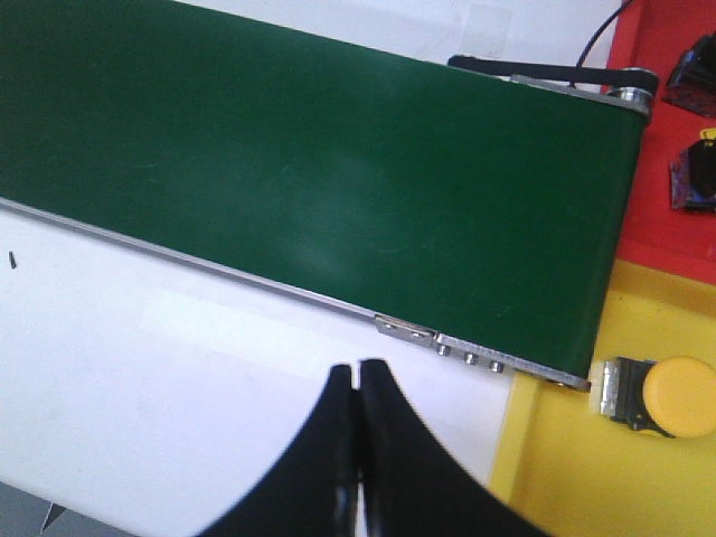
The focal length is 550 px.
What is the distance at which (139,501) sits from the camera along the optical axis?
0.34 m

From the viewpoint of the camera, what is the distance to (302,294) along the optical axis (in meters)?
0.29

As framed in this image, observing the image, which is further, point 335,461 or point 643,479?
point 643,479

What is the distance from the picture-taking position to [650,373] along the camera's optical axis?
0.860 ft

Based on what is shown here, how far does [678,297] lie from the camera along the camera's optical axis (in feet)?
1.06

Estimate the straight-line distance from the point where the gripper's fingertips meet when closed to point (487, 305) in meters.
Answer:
0.17

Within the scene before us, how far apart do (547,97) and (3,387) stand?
0.38 meters

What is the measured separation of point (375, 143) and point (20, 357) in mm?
276

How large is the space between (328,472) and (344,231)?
22.2 cm

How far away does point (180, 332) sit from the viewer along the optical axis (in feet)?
1.19

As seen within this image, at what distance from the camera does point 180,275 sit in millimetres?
372

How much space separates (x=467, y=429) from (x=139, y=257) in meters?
0.24

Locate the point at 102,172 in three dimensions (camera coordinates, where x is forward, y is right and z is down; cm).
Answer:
(31.4, -14.8, -4.8)

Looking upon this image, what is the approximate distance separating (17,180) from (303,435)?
1.014ft

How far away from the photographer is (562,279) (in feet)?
0.91

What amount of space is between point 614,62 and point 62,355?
0.40m

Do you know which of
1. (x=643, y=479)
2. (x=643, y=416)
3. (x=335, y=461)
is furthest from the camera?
(x=643, y=479)

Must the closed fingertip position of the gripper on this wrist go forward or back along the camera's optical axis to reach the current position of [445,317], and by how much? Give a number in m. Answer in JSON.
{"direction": "forward", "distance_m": 0.160}

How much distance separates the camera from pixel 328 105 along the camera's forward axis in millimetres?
308

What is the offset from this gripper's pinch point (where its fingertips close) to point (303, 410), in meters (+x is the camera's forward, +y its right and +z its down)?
(0.228, -0.037, 0.064)

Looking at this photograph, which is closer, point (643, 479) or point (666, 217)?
point (643, 479)

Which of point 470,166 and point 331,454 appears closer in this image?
point 331,454

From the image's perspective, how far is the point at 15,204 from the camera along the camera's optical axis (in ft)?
1.04

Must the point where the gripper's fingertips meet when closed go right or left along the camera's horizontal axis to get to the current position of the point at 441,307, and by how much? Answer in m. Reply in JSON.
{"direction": "right", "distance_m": 0.040}

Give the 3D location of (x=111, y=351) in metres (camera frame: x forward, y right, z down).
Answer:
(0.363, -0.165, 0.062)

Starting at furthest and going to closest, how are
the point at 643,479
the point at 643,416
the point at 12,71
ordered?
the point at 12,71 → the point at 643,479 → the point at 643,416

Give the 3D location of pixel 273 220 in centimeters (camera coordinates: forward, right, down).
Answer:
(29.8, -4.8, -2.0)
